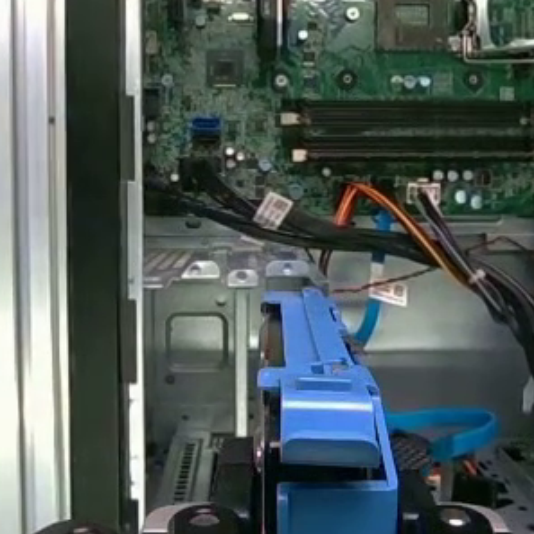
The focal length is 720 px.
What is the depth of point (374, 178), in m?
0.412
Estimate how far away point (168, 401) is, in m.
0.433
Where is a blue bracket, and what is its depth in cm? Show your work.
Pixel: (337, 516)
Edges: (281, 459), (389, 451)
Span in the image = √((389 - 281)² + (459 - 451)²) = 108 px
True span ≈ 2.0 cm
Distance = focal length · true span / span in the image = 720 · 2.0 / 108 = 13.3 cm
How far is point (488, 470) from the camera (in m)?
0.419
